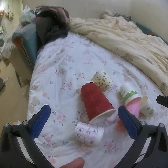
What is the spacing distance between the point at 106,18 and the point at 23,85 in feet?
4.947

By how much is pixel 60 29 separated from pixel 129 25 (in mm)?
876

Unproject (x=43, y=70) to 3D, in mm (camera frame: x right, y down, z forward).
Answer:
(-190, -63, 339)

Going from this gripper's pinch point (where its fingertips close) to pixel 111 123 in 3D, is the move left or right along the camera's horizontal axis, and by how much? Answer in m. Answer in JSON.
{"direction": "right", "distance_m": 0.095}

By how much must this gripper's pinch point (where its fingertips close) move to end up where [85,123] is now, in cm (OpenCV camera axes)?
(0.5, 7.7, 7.1)

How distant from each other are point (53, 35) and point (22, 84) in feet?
2.475

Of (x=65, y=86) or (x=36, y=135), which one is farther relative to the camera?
(x=65, y=86)

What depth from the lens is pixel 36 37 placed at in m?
0.364

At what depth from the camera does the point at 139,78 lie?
13.75 inches

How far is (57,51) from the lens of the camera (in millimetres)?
435

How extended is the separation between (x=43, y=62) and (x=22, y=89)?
755 millimetres

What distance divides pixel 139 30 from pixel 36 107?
1.372 metres

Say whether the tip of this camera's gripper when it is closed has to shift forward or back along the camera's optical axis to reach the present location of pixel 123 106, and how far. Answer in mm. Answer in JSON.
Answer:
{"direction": "back", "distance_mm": 31}

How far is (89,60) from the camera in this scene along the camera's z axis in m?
0.420

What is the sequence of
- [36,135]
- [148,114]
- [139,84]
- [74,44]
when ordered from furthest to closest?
[74,44] → [139,84] → [148,114] → [36,135]

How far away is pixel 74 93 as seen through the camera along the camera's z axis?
302 millimetres

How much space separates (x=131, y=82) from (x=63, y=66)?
35.0cm

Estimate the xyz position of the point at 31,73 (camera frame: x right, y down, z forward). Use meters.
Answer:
(-0.339, -0.068, 0.425)

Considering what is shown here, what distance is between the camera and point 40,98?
0.845 feet

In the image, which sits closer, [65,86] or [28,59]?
[65,86]

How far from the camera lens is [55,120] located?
9.18 inches

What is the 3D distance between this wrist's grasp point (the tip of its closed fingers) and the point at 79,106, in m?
0.150

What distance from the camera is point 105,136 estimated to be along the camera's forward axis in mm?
215

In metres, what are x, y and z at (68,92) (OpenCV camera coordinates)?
(-0.061, 0.032, 0.300)

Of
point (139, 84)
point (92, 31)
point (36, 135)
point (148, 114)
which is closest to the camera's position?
point (36, 135)

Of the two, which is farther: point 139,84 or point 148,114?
point 139,84

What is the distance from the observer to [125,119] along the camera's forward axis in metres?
0.084
